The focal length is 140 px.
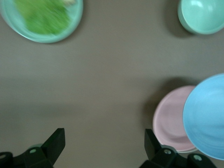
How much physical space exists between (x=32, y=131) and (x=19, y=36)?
0.268m

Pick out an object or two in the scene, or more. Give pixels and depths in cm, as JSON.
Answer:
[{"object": "mint-green bowl", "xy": [203, 15], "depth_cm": 36.9}, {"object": "pale pink plate", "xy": [171, 119], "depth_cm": 39.7}, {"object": "light blue plate", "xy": [206, 119], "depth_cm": 37.6}]

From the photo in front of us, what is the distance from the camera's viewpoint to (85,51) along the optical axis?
0.378m

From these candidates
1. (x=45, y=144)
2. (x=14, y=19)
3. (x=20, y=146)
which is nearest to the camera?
(x=45, y=144)

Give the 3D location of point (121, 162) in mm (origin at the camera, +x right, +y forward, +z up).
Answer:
(25, 419, -239)

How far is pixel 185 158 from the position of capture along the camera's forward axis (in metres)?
0.105

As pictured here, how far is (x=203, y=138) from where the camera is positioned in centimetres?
35.9

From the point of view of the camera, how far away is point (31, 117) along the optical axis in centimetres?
38.8

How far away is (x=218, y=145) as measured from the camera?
13.81 inches

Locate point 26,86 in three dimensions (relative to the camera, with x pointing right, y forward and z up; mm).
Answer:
(-245, 378, -4)

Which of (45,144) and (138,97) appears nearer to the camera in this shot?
(45,144)

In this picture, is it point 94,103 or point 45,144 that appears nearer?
point 45,144

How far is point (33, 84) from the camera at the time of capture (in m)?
0.379

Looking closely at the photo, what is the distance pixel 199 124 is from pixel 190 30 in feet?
0.853

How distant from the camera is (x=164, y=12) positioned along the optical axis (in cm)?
37.7

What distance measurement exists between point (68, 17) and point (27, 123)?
1.035 ft

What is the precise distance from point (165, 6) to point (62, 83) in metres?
0.362

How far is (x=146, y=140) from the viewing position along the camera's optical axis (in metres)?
0.141
